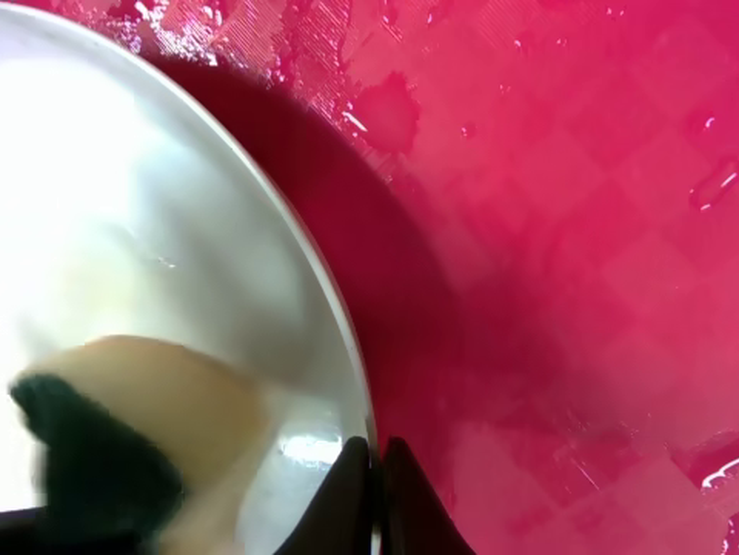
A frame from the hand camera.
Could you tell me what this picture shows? A shiny white dish with a blurry tan and dark green object over it sits on a wet, pinkish-red checkered surface, with dark gripper tips at the bottom edge.
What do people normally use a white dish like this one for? It is normally used for holding or serving food.
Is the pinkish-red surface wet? Yes, there are drops of liquid on it.
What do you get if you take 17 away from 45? You get 28.
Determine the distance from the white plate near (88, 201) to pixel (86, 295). About 2.4 centimetres.
